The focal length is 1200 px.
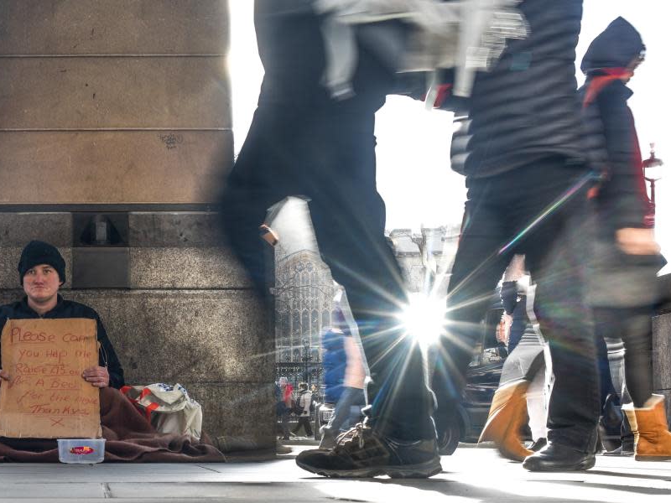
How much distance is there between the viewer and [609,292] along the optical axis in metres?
5.24

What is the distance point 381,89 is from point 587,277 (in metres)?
0.98

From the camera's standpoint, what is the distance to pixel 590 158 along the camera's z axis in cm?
377

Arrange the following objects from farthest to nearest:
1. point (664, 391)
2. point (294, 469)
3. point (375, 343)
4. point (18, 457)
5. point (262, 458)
1. point (664, 391)
2. point (262, 458)
3. point (18, 457)
4. point (294, 469)
5. point (375, 343)

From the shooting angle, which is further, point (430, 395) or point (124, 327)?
point (124, 327)

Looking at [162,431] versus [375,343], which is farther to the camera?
[162,431]

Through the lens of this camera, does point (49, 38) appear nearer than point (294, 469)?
No

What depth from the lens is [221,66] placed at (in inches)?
243

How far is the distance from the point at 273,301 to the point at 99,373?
4.12 feet

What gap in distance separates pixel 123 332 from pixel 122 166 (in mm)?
862

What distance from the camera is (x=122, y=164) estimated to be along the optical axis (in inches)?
243

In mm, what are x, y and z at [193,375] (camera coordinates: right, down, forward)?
(-713, 621, 6016)

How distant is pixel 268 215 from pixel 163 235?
3.17m

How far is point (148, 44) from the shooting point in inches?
245

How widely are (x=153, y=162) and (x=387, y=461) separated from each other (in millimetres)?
3279

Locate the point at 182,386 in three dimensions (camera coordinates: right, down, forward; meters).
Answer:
(-0.75, 0.66, 5.88)

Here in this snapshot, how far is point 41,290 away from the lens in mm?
5424

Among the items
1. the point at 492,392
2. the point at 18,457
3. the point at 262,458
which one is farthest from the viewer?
the point at 492,392

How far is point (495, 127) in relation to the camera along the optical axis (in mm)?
3630

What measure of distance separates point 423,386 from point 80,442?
81.9 inches

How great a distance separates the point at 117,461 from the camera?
4923 mm

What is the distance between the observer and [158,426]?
5503 mm

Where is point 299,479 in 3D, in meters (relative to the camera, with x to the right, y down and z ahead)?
(-0.10, 0.62, 3.24)
